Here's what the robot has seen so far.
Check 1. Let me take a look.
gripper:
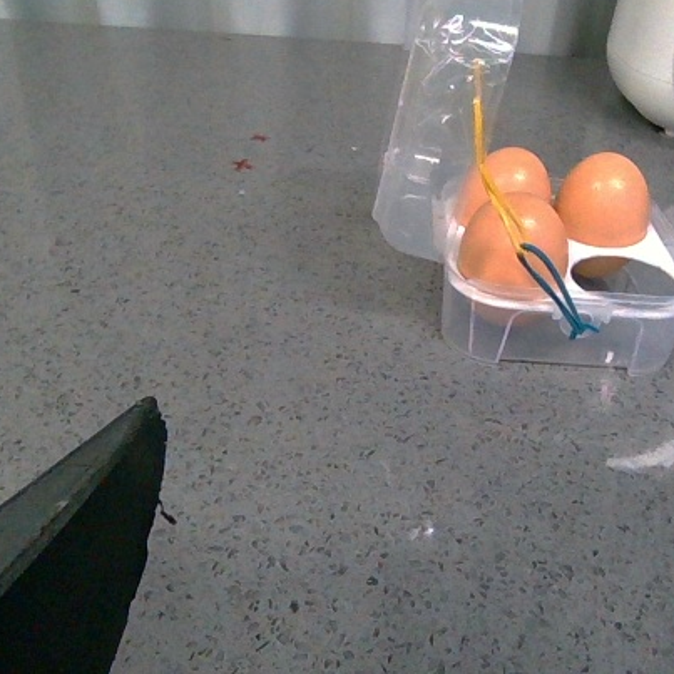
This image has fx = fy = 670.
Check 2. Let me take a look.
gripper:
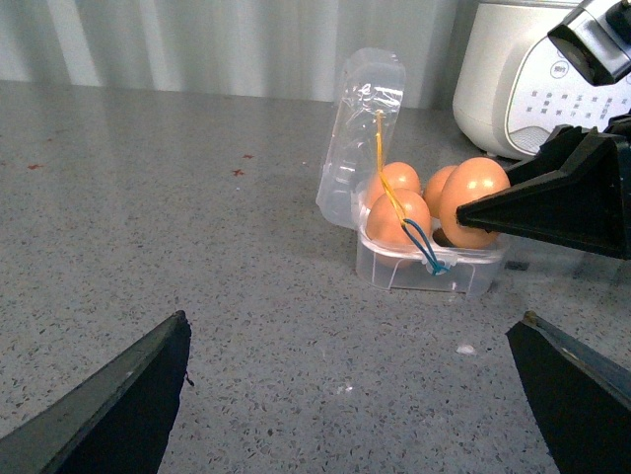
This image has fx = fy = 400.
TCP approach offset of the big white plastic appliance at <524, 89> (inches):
14.3
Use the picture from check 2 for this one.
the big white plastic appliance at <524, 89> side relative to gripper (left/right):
right
